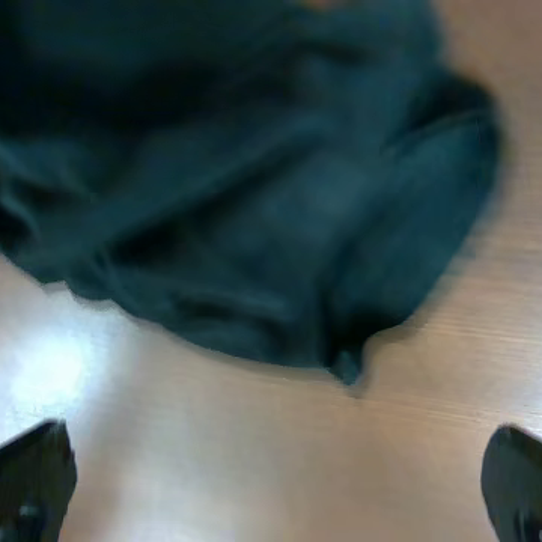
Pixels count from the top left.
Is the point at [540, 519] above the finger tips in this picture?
No.
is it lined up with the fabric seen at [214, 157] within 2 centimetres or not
No.
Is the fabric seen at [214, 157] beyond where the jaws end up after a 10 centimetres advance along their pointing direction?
Yes.
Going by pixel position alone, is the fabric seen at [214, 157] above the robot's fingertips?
Yes.
